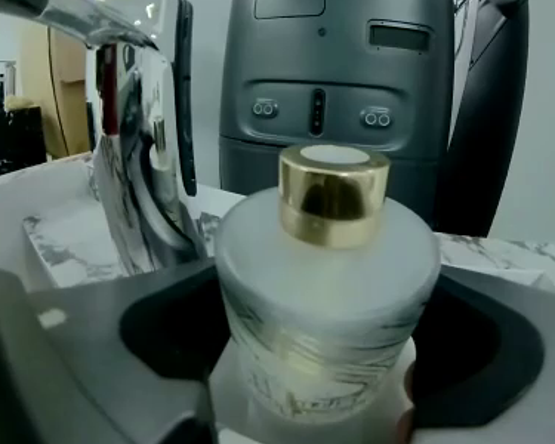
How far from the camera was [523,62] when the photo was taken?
24.3 centimetres

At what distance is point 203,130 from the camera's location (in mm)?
675

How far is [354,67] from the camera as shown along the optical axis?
320 mm

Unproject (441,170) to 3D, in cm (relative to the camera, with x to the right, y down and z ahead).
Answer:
(34.7, -9.2, 39.2)

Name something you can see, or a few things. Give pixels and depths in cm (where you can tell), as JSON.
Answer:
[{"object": "dark grey machine", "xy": [332, 77], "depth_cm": 34.4}, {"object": "bottle", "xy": [318, 295]}]

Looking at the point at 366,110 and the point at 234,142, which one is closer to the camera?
the point at 366,110

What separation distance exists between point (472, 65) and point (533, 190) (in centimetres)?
55.8

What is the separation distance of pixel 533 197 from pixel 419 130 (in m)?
0.233

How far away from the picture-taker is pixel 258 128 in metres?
0.453

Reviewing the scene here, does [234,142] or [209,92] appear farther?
[209,92]

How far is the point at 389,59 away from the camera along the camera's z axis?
0.294 m

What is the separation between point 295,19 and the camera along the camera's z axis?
0.314m

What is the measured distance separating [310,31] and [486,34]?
566 mm

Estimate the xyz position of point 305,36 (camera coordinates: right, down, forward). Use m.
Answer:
(0.039, -0.339, 0.323)

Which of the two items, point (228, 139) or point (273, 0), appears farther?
point (228, 139)

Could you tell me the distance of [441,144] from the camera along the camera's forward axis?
35.9 cm

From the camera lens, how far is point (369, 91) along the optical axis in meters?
0.333
